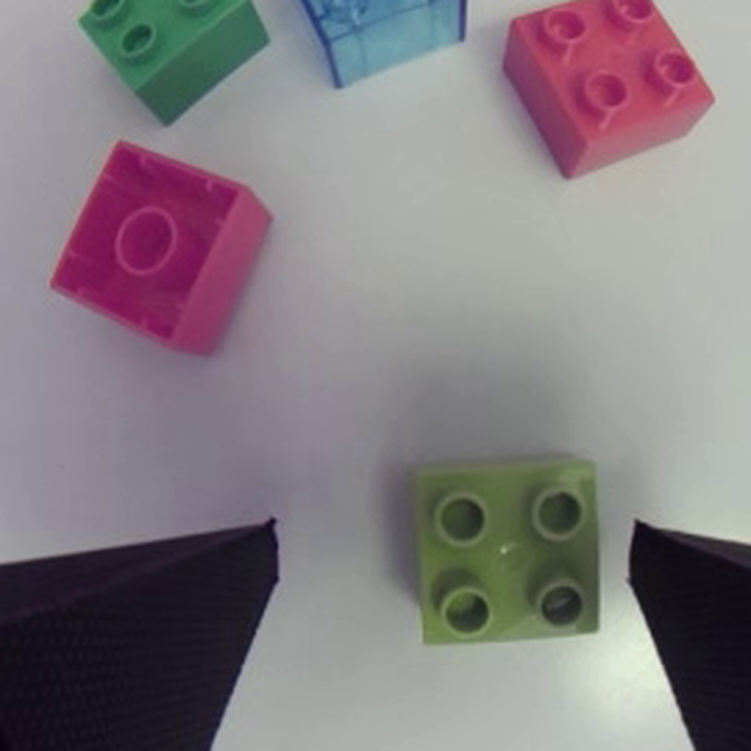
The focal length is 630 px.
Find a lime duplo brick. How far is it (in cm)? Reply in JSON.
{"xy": [507, 546], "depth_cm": 10.6}
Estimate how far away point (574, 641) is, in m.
0.123
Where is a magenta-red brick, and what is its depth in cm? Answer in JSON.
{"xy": [159, 243], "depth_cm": 10.8}
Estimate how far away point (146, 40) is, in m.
0.110
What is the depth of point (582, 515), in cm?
10.5
